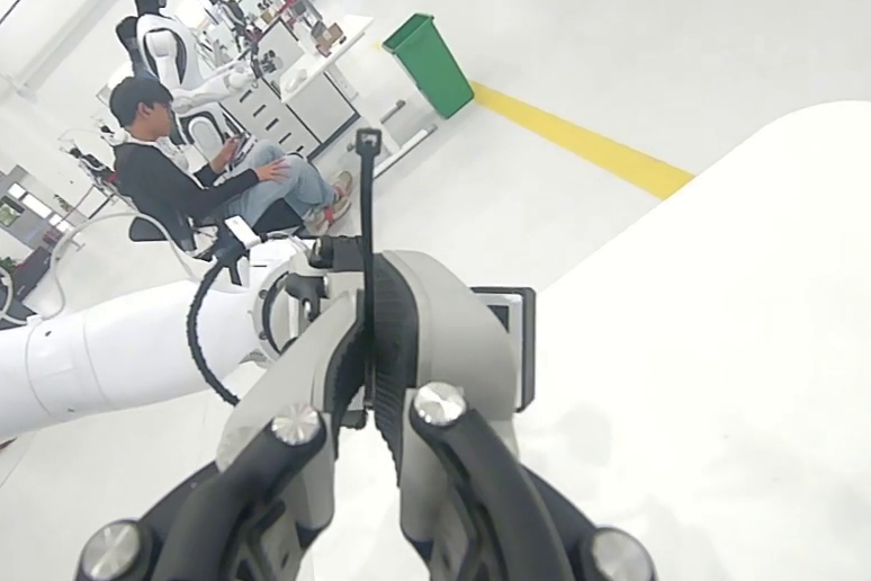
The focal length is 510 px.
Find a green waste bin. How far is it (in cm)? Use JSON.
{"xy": [415, 44], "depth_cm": 238.2}
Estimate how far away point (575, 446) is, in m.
0.361
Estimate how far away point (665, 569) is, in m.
0.281
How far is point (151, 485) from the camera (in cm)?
221.1
